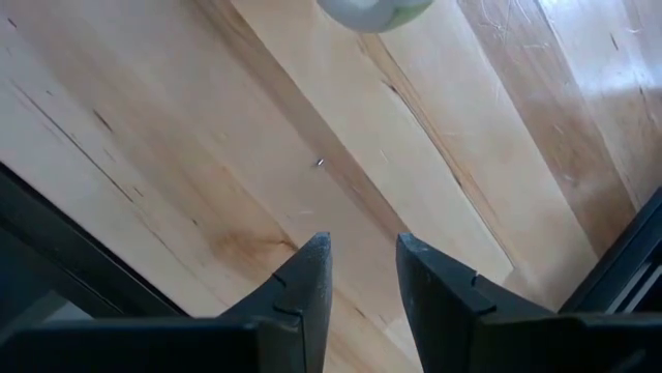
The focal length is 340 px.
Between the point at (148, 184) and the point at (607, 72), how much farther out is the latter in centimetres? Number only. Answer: 7.4
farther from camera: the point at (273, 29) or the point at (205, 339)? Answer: point at (273, 29)
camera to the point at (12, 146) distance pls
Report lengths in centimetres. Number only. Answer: 11.0
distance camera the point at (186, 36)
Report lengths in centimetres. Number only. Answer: 12.3
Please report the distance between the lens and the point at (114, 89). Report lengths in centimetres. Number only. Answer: 11.7
